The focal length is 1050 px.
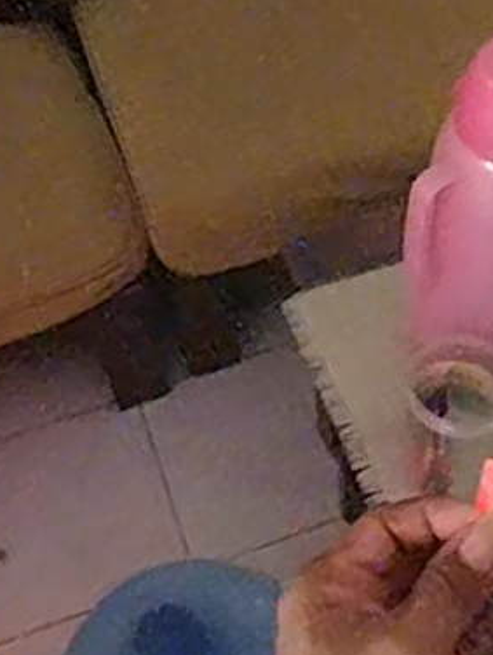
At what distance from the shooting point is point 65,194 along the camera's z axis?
1.468m

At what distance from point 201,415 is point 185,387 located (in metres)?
0.049

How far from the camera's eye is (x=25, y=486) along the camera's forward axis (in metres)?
1.490

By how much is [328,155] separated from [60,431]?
1.815ft

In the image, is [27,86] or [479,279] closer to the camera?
[479,279]

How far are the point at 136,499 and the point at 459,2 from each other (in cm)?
86.8

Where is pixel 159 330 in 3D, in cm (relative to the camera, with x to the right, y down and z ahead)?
(-12.5, 0.3, 153.8)

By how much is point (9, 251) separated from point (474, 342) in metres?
0.766

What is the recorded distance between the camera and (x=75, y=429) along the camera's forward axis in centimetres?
151.7

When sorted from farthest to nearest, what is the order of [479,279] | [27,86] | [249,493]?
[249,493] → [27,86] → [479,279]

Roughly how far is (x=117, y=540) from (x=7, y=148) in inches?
22.41

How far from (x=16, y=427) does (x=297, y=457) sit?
16.05 inches

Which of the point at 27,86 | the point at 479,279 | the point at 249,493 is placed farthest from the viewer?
the point at 249,493

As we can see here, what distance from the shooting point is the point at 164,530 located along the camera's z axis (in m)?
1.539

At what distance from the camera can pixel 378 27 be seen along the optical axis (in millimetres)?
1529

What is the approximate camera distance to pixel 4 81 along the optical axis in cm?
140.6

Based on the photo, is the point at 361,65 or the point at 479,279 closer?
the point at 479,279

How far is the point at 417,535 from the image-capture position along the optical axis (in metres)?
0.378

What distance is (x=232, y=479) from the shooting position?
1568 millimetres

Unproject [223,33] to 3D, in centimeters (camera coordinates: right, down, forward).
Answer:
(-3.2, -41.9, 148.2)

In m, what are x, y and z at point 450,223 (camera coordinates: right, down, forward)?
(0.171, -0.087, 0.868)

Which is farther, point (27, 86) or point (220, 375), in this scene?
point (220, 375)

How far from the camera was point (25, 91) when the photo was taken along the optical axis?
4.653 ft
